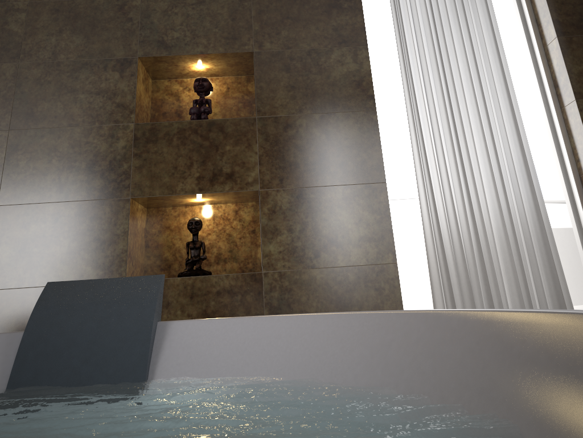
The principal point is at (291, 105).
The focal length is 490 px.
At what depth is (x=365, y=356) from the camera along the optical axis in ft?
3.12

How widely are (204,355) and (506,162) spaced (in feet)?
5.54

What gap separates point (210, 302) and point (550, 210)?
182cm

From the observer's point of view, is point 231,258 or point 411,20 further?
point 411,20

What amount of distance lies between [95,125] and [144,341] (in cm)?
136

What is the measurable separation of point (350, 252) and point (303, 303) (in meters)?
0.29

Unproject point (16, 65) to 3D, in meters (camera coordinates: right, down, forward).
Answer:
(-1.38, -0.20, 2.46)

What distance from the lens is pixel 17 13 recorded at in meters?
2.57

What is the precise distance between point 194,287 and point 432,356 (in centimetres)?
148

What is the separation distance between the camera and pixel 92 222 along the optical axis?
219 centimetres

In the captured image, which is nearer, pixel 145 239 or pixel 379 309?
pixel 379 309

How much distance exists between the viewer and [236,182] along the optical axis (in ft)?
7.45

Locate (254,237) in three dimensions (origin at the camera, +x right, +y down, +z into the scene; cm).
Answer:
(-18, 66, 246)

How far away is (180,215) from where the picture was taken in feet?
8.17

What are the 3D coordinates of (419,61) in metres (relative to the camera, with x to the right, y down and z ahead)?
(0.65, -0.22, 2.49)

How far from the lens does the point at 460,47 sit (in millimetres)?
2496

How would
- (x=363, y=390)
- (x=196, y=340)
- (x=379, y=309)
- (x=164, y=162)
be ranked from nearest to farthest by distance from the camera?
(x=363, y=390) < (x=196, y=340) < (x=379, y=309) < (x=164, y=162)

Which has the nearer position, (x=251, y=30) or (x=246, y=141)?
(x=246, y=141)

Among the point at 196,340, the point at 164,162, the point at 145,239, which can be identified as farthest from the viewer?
the point at 145,239

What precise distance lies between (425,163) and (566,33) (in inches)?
43.4

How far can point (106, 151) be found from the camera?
7.58ft

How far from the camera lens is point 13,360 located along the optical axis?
47.9 inches

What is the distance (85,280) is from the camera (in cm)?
139
